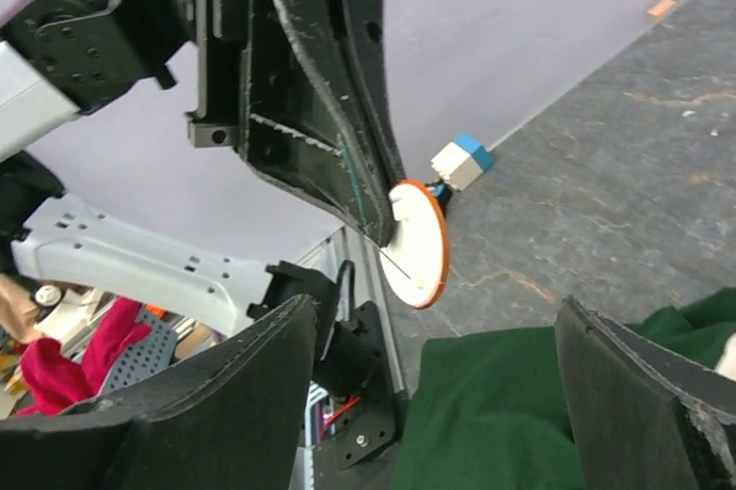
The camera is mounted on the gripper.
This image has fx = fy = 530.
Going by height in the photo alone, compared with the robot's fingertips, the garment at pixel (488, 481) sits lower.
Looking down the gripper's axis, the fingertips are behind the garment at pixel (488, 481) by 31 mm.
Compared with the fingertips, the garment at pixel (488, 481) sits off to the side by 37 mm to the right.
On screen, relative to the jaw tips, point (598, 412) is lower.
